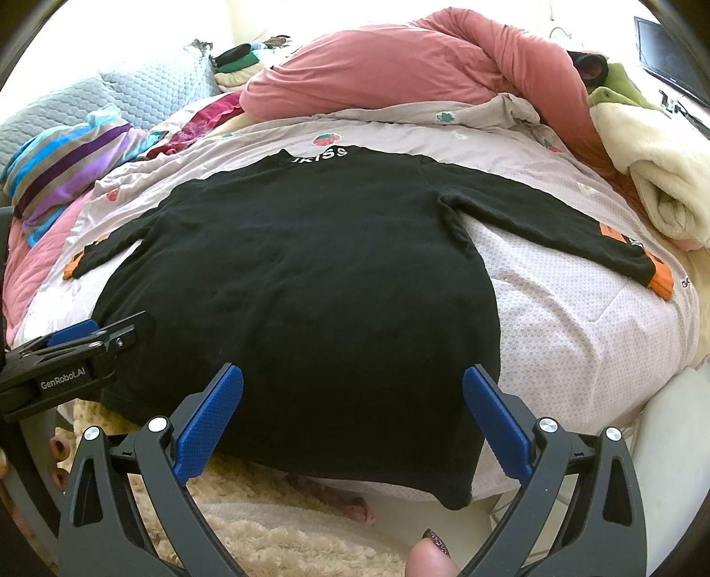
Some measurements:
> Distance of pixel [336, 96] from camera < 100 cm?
yes
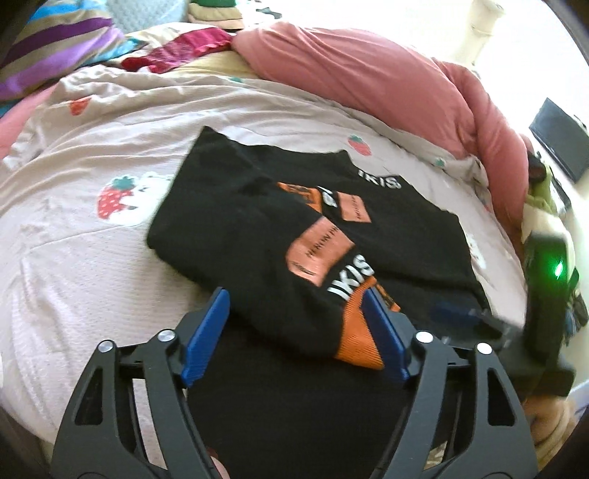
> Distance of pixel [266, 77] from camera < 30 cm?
no
